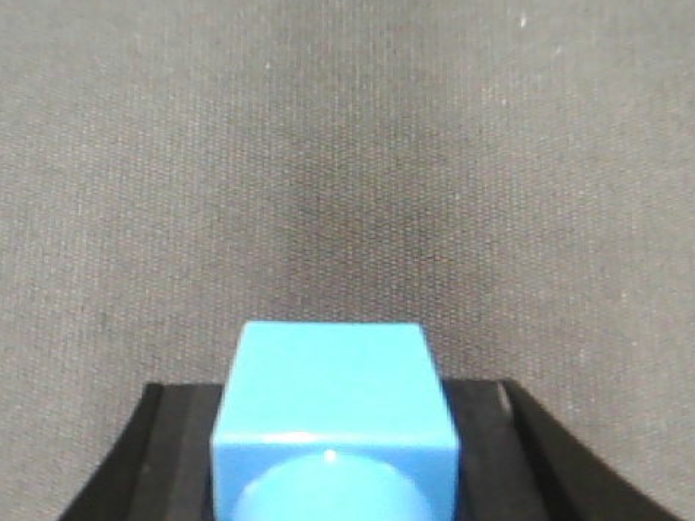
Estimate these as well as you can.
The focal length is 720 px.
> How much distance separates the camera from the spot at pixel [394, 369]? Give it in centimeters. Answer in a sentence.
The estimated depth of the spot at pixel [394, 369] from the camera is 9.5 centimeters.
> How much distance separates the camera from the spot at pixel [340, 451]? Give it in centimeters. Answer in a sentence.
The estimated depth of the spot at pixel [340, 451] from the camera is 8.1 centimeters.
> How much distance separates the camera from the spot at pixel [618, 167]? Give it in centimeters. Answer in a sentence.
The estimated depth of the spot at pixel [618, 167] from the camera is 24.2 centimeters.
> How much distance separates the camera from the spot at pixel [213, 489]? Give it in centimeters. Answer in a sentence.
The estimated depth of the spot at pixel [213, 489] from the camera is 8.3 centimeters.
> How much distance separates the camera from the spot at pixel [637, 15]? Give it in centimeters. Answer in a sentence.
The estimated depth of the spot at pixel [637, 15] from the camera is 25.4 centimeters.
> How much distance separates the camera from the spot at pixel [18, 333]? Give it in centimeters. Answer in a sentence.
The estimated depth of the spot at pixel [18, 333] from the camera is 23.2 centimeters.
